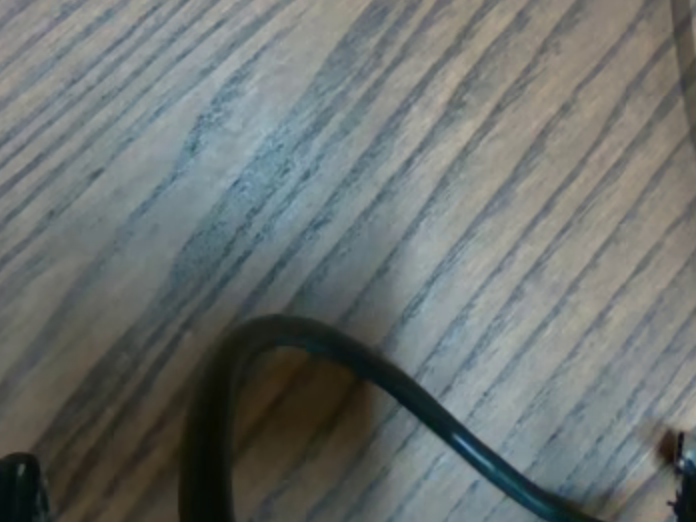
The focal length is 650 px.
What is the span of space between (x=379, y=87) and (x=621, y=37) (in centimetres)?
5.7

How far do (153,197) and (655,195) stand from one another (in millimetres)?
108

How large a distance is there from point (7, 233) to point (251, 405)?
0.06m

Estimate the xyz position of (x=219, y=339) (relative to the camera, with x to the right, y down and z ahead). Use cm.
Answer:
(-2.5, 1.5, 12.9)

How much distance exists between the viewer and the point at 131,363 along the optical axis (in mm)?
127

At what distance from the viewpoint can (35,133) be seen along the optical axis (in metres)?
0.13

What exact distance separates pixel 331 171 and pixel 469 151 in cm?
3.0

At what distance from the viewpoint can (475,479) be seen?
0.438 ft

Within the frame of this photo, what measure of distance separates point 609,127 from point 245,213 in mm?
82

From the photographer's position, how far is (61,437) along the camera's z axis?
0.409ft

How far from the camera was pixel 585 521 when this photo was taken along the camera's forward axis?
13.3 cm

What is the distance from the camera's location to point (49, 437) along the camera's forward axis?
4.90 inches

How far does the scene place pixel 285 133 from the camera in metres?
0.13

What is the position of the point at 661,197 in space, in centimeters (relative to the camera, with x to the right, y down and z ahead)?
(7.0, -1.4, 14.2)

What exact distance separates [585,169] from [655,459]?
65 millimetres

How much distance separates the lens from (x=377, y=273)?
134mm

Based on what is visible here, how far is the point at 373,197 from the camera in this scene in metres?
0.14

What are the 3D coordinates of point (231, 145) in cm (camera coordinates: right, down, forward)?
(-2.3, -2.3, 13.2)
